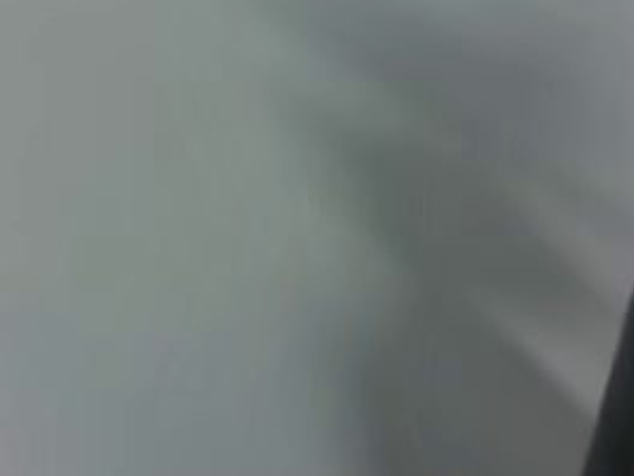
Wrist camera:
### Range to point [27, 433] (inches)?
12.1 in.

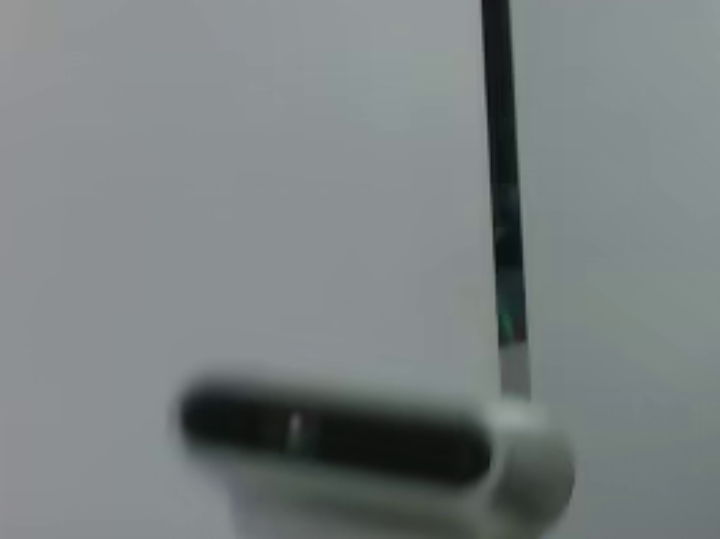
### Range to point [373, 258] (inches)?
34.7 in.

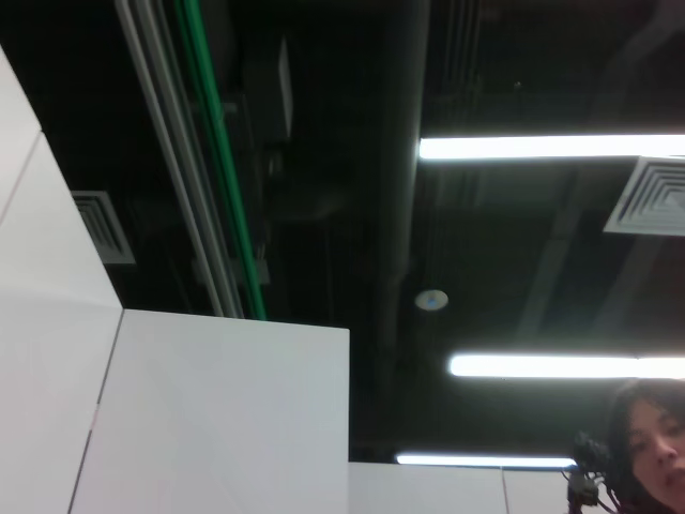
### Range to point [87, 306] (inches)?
39.2 in.

